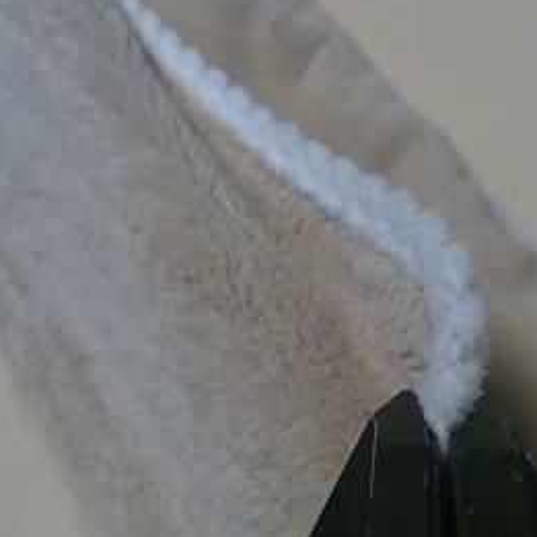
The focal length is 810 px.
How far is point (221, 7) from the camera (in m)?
0.236
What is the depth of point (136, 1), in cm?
21.1
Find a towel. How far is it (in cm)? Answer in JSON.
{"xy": [219, 245], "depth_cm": 17.7}
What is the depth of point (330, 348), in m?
0.157
